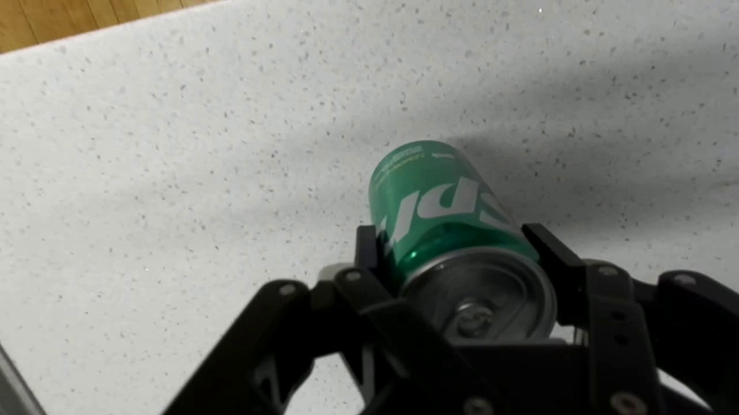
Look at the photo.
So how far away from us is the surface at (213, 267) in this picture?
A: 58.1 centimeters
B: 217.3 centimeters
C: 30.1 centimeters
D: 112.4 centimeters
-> C
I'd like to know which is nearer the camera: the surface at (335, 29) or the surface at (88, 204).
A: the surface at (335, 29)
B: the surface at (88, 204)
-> A
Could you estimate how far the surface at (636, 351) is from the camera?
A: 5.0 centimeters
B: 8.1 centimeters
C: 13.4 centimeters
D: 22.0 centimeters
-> B
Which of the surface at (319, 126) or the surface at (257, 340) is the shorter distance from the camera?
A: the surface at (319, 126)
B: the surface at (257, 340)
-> B
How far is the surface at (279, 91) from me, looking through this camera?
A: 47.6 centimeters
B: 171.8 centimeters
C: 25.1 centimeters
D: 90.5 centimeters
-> C
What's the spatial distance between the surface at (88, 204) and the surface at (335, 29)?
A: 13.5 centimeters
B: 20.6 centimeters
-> B
